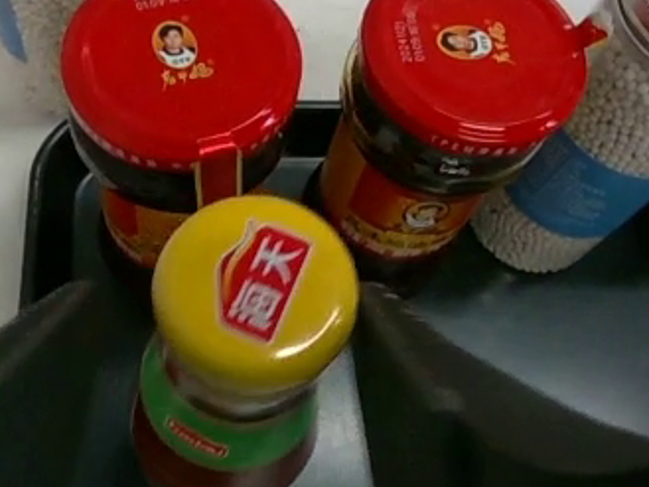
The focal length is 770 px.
Query: So how far away from us is the spot at pixel (466, 2) in this picture?
Result: Looks like 22.7cm.
Query: Camera distance of the spot at pixel (598, 131)?
Result: Depth: 25.8cm.
Query: camera to the spot at pixel (466, 103) distance pls
Result: Depth: 21.2cm.
Query: Need to know if the spot at pixel (206, 464) is further from the camera than the spot at pixel (555, 361). Reply YES or NO.
Result: NO.
Query: Say the depth of the spot at pixel (474, 34).
Result: Somewhere near 22.3cm.
Query: How much is the distance from the spot at pixel (466, 2) to the spot at pixel (474, 34)?
Result: About 1.1cm, straight-line.
Query: Estimate the camera's range to the spot at pixel (123, 472).
Result: It's roughly 28.6cm from the lens.
Query: I'm wondering how far the spot at pixel (466, 103) is from the spot at pixel (598, 131).
Result: Around 6.8cm.
